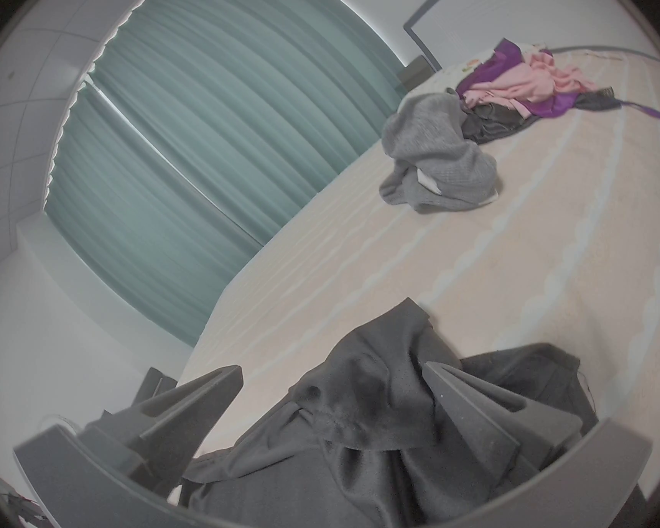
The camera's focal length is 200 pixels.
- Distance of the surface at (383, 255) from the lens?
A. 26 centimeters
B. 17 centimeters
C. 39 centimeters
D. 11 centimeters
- A.
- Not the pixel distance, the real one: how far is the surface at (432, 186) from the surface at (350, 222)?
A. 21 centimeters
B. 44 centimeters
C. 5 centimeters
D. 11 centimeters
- A.
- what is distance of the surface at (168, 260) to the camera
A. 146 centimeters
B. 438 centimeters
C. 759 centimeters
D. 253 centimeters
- A.
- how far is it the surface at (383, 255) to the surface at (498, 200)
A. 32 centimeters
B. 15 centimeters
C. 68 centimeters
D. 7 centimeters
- B.
